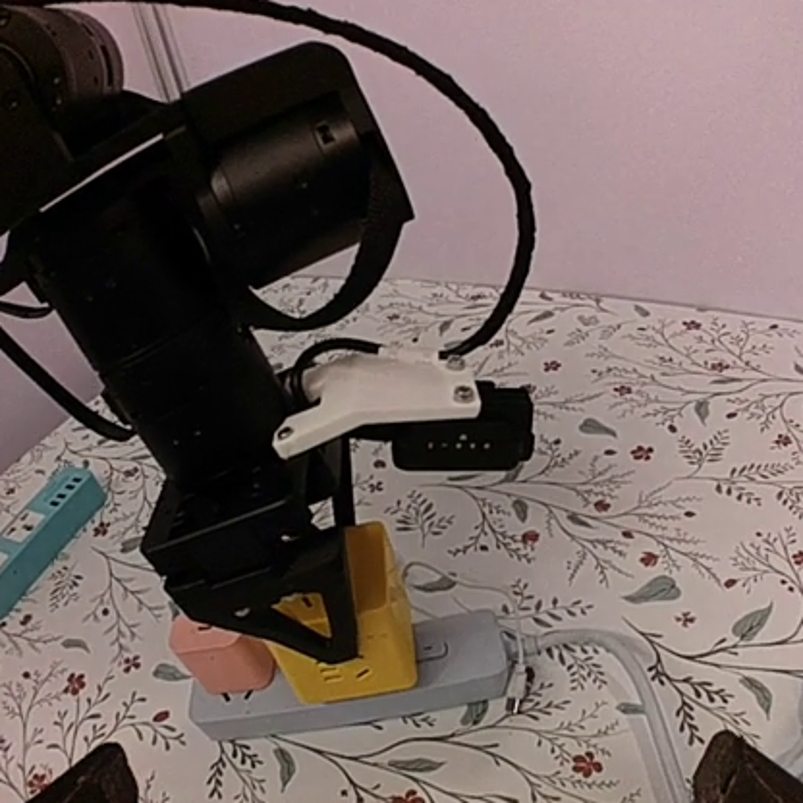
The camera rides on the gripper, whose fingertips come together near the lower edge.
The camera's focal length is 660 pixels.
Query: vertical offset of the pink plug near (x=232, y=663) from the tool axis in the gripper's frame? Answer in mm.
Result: 144 millimetres down
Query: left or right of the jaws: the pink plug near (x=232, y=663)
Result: left
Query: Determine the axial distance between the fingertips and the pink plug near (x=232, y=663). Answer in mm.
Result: 177 millimetres
